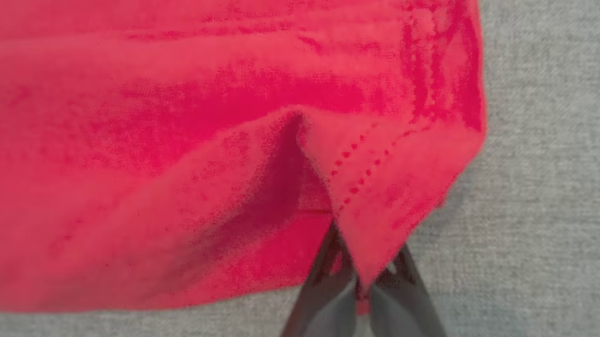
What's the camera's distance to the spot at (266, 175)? about 96 mm
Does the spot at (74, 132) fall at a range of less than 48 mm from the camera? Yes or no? no
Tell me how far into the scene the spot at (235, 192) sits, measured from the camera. about 97 mm
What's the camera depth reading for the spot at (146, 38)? about 114 mm
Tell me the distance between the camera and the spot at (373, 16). about 105 mm
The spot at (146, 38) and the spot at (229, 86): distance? about 29 mm
